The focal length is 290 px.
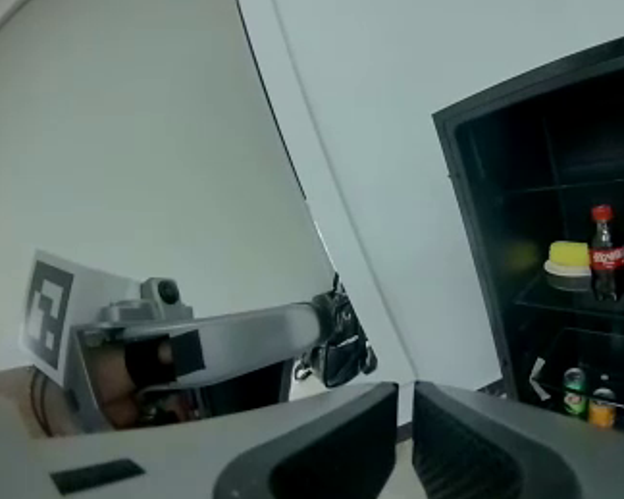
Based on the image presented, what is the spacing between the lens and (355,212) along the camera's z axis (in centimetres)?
87.6

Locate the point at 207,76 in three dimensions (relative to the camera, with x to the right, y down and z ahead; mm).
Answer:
(-443, -657, 1081)

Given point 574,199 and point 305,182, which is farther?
point 305,182

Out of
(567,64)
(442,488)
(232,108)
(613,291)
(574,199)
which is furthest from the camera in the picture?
(232,108)

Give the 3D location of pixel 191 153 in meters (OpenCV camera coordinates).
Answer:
(-0.481, -0.364, 1.145)

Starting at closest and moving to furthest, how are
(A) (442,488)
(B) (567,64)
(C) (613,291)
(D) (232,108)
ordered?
(A) (442,488), (B) (567,64), (C) (613,291), (D) (232,108)

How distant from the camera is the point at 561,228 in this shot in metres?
0.520

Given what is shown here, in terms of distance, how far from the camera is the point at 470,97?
35.5 centimetres

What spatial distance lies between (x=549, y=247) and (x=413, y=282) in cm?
45.0

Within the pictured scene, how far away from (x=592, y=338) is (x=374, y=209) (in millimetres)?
734

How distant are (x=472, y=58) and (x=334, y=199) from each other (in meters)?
0.624

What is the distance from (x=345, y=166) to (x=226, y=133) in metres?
0.543

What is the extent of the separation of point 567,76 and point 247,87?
3.593 ft

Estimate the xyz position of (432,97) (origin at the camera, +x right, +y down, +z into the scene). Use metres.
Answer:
(0.334, -0.462, 0.755)

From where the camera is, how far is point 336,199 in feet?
2.881

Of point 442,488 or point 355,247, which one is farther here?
point 355,247

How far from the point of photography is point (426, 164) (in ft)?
2.624

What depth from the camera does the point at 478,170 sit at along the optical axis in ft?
1.401

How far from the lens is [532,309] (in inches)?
19.20

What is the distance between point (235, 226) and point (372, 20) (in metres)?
0.869

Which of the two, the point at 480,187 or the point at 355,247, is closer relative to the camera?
the point at 480,187

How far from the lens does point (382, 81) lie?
30.56 inches

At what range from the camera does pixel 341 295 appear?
1.061 m
